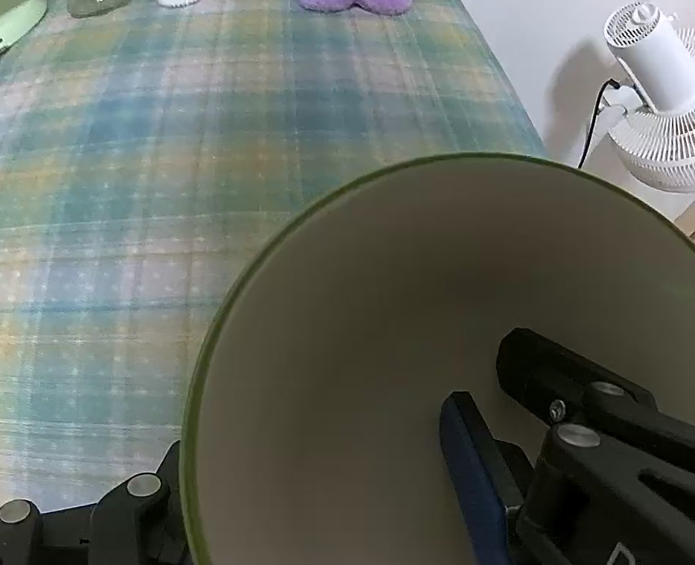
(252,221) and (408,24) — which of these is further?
(408,24)

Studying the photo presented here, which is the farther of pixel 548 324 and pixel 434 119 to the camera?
pixel 434 119

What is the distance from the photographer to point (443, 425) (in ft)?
0.372

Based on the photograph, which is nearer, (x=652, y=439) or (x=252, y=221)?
(x=652, y=439)

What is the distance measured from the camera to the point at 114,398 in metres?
0.208

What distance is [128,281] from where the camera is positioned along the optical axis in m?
0.240

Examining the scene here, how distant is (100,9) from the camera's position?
1.208ft

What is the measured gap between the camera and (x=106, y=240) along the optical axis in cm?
25.0

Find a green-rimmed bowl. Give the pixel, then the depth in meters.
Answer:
(379, 354), 0.111 meters

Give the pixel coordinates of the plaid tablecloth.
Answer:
(81, 205)

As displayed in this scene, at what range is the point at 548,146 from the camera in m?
0.833

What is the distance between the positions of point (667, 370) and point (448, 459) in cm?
6.3

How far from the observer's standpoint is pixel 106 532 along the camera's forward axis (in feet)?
0.202

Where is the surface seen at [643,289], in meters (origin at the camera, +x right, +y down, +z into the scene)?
(0.076, 0.002, 0.100)

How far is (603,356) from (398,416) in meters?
0.059

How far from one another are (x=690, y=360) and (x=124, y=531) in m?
0.131

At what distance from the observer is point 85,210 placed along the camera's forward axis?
259 mm

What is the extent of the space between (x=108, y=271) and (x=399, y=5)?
0.378 metres

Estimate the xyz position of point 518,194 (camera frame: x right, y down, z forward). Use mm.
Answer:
(40, -21, 101)
